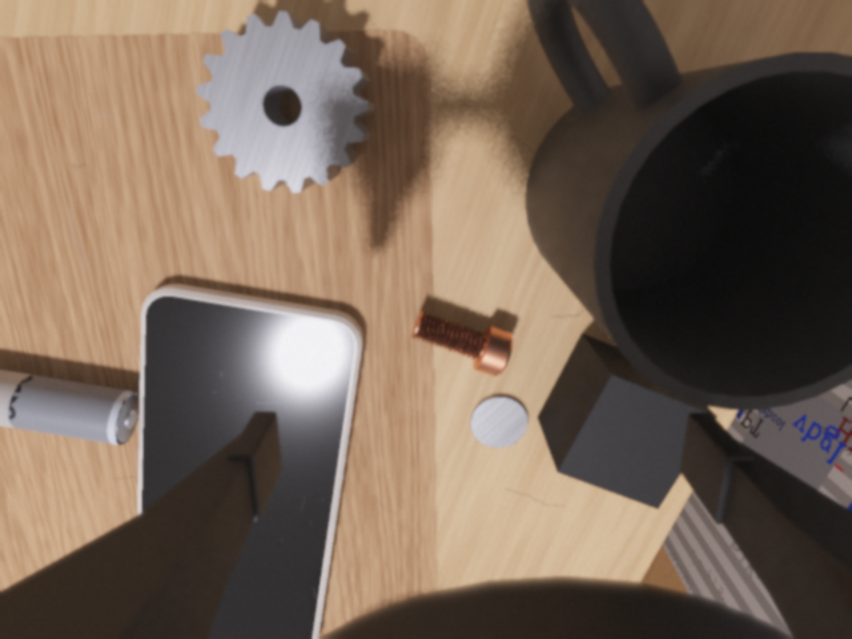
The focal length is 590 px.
Before approaching point column 748, row 221, the arm must first move 8 cm to the right and 4 cm up.
The end effector points straight at the mug near column 700, row 208 after shifting 7 cm to the right and 4 cm up.
Aligning the TCP with the phone near column 211, row 402 requires a shift to the left.
To bring the tool in line with point column 254, row 280, nudge it left.
As shown by the wrist cam, the gripper reaches the gear near column 261, row 92 in aim by moving up.
Compared with the jaws, the gear near column 261, row 92 is off to the left.
